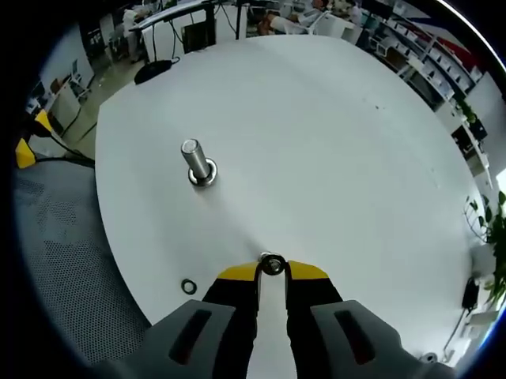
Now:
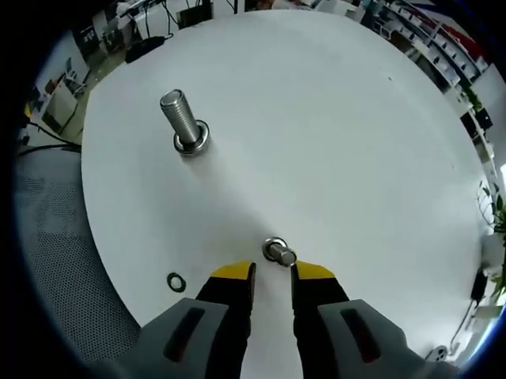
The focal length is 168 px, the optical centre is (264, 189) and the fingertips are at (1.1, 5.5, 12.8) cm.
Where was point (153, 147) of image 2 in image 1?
[166, 174]
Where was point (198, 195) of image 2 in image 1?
[208, 220]
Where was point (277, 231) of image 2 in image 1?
[273, 248]
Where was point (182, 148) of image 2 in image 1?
[195, 182]
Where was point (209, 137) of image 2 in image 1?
[217, 174]
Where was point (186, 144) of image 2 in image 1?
[199, 178]
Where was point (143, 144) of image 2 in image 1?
[158, 171]
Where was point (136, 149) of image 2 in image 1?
[151, 175]
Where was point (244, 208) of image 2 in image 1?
[246, 230]
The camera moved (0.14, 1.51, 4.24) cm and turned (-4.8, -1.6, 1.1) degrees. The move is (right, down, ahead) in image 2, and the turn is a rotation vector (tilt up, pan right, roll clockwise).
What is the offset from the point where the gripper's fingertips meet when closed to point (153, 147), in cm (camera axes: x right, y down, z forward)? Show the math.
Match in image 1: (166, 174)
Lens distortion: too large to triangulate
Depth by eye ≈ 15.1 cm
Right of the camera ≈ -12.2 cm
Down from the camera ≈ -4.7 cm
Offset = (right, down, depth) - fingertips = (-12.2, -4.7, 15.1) - (1.1, 5.5, 12.8) = (-13.3, -10.2, 2.3) cm
Between the fingers? no
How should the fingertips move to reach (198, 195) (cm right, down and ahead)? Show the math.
Match in image 1: (208, 220)
Lens distortion: small
With the camera's turn undone = (208, 220) rotated by (4.8, 1.6, -1.1) degrees = (214, 206)
Parallax in x = 214 - 198 = 16 px
Pixels from centre = 214 - 264 = -50 px
Depth = (focal length × move right - pixels from centre × move ahead) / parallax = (168 × 0.14 - (-50) × 4.24) / 16 = (23.52 - (-212)) / 16 = 235.52 / 16 = 14.7 cm
Right of the camera ≈ -6.2 cm
Down from the camera ≈ 0.5 cm
Offset = (right, down, depth) - fingertips = (-6.2, 0.5, 14.7) - (1.1, 5.5, 12.8) = (-7.3, -5.0, 1.9) cm
Between the fingers? no
